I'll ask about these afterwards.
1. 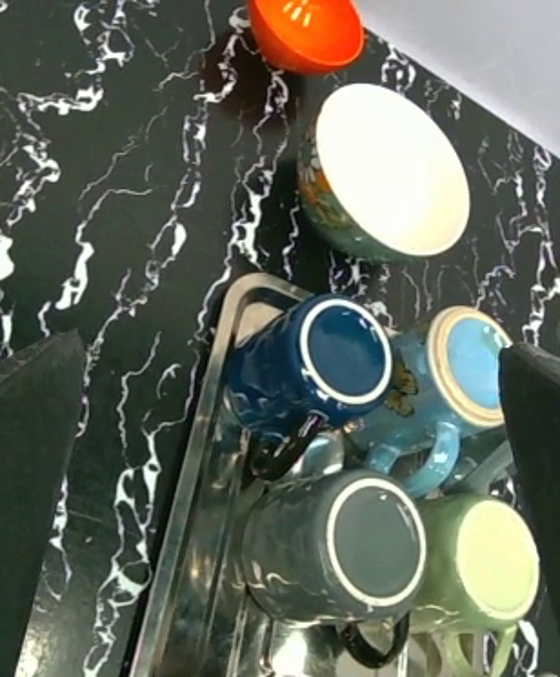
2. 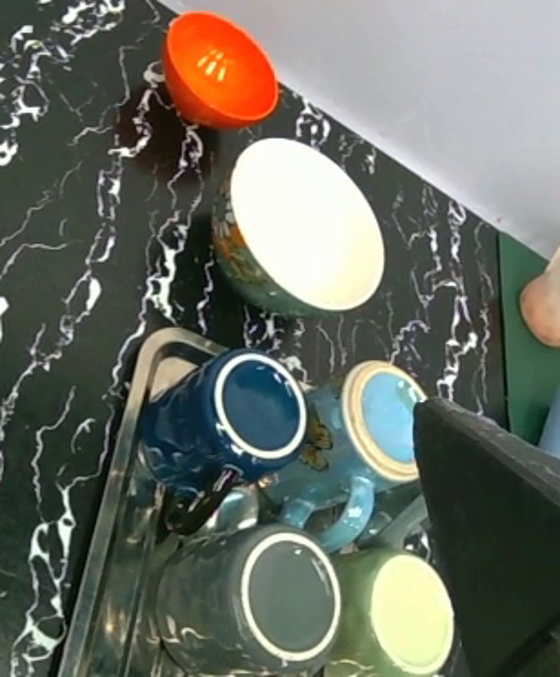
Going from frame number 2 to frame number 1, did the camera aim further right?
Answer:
No.
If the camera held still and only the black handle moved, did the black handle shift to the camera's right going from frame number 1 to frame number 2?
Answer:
No.
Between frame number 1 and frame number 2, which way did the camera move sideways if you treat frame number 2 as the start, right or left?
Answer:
Left.
